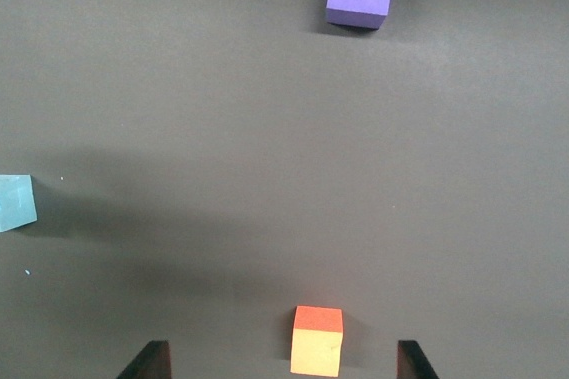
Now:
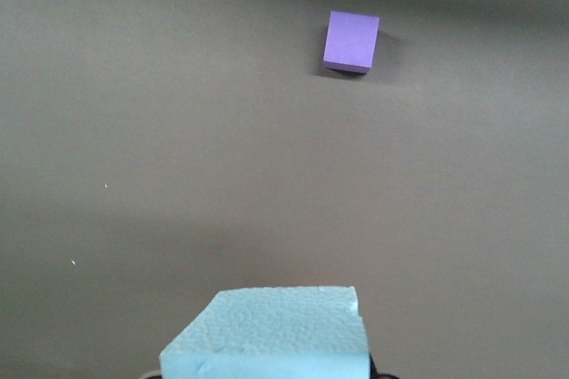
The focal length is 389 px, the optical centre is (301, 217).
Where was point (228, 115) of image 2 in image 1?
[208, 86]
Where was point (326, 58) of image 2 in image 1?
[330, 5]
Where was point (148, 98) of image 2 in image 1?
[108, 67]
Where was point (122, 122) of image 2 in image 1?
[77, 98]
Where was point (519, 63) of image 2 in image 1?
[567, 10]
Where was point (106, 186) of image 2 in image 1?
[62, 178]
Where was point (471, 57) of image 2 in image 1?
[507, 4]
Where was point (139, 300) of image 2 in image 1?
[110, 314]
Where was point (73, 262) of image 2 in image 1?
[27, 272]
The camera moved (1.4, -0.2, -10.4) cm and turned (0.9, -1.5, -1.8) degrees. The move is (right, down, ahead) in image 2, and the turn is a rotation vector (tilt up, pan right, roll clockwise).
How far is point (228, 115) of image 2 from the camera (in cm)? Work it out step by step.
Match in image 1: (208, 86)
Lens distortion: small
With the camera's turn undone = (208, 86) rotated by (-0.9, 1.5, 1.8) degrees = (223, 91)
Disparity in y = 91 - 115 = -24 px
Pixels from centre = 91 - 217 = -126 px
Depth = (focal length * move down - pixels from centre * move ahead) / disparity = (389 * (-0.2) - (-126) * (-10.4)) / (-24) = (-77.8 - 1310.4) / (-24) = -1388.2 / (-24) = 57.8 cm
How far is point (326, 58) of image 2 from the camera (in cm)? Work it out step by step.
Match in image 1: (330, 5)
Lens distortion: small
With the camera's turn undone = (330, 5) rotated by (-0.9, 1.5, 1.8) degrees = (346, 14)
Disparity in y = 14 - 58 = -44 px
Pixels from centre = 14 - 217 = -203 px
Depth = (focal length * move down - pixels from centre * move ahead) / disparity = (389 * (-0.2) - (-203) * (-10.4)) / (-44) = (-77.8 - 2111.2) / (-44) = -2189 / (-44) = 49.8 cm
